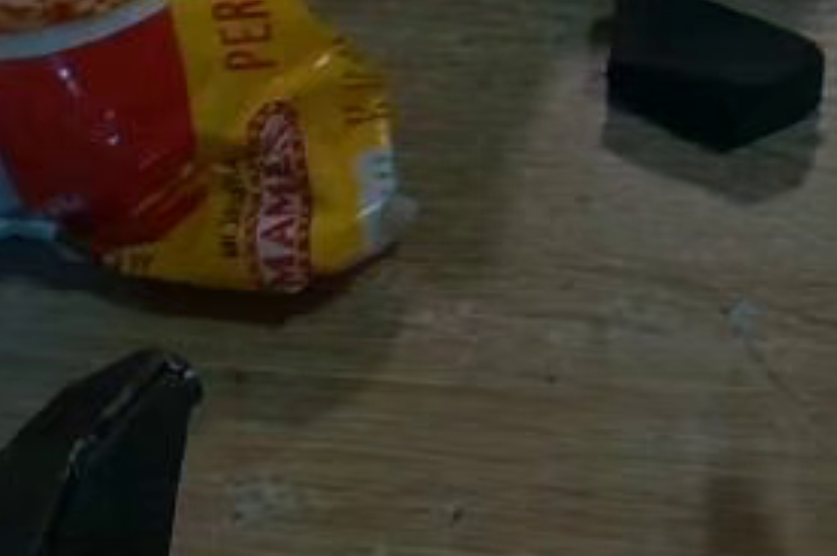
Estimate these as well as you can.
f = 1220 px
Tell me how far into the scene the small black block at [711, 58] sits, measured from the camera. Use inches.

6.8 inches.

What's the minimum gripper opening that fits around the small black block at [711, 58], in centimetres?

2.0 centimetres.

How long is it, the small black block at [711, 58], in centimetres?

3.1 centimetres.

